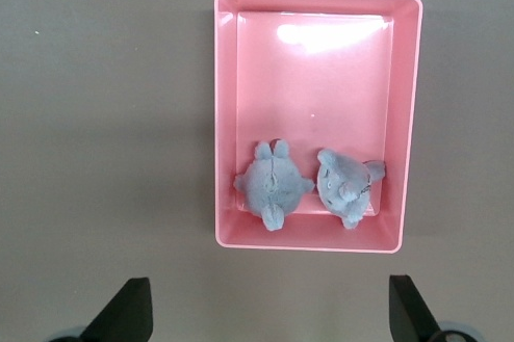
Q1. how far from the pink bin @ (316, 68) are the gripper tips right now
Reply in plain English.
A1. Right now, the pink bin is 44.0cm from the gripper tips.

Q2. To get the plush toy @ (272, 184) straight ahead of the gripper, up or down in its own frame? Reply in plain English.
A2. In gripper coordinates, the vertical direction toward the plush toy @ (272, 184) is down.

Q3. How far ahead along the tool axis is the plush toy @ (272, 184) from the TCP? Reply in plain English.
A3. For the fingertips to be even with the plush toy @ (272, 184), the arm must advance 37.0cm.

